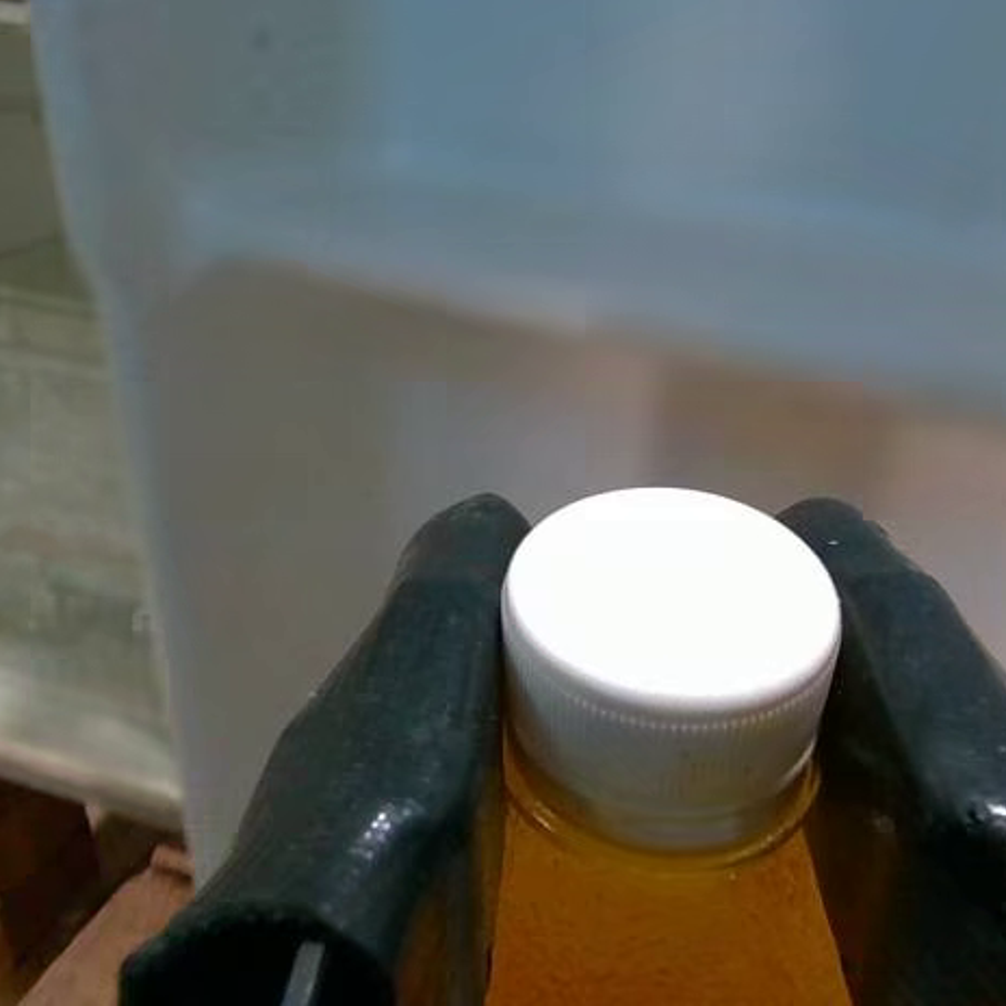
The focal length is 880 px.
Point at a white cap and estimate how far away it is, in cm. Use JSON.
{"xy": [675, 621], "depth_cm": 6.9}
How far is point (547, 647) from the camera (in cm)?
6.7
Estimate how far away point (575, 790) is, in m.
0.069
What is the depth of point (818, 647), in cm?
6.7
